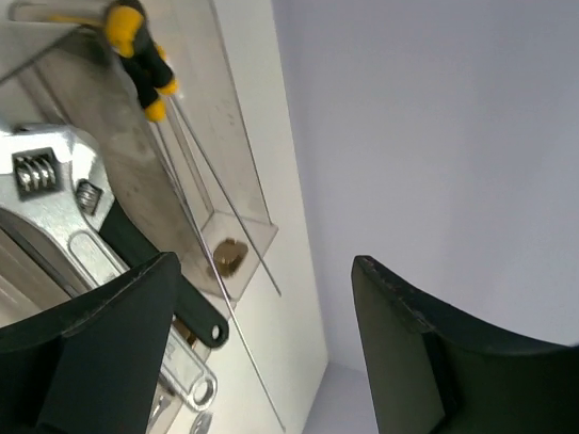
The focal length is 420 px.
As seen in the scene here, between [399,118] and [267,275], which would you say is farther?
[267,275]

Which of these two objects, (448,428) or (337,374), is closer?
(448,428)

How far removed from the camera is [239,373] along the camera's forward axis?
533 millimetres

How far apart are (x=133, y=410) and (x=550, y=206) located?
50.0 cm

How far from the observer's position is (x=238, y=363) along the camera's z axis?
1.714 feet

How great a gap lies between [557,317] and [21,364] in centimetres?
70.4

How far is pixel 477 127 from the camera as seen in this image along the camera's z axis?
0.437m

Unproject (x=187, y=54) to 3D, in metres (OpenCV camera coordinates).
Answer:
(-0.071, -0.112, 0.286)

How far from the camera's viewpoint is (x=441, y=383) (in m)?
0.070

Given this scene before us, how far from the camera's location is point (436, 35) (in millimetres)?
385

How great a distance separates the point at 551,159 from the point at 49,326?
0.479m

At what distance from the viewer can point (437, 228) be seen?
57.2 centimetres

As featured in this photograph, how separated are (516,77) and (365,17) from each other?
0.151m

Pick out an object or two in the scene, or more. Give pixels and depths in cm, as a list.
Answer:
- adjustable wrench [46,180]: 19.4 cm

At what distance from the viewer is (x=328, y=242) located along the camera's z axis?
687 mm

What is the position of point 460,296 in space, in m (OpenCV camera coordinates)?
(0.271, 0.127, 0.665)

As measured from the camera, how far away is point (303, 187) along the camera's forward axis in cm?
61.0
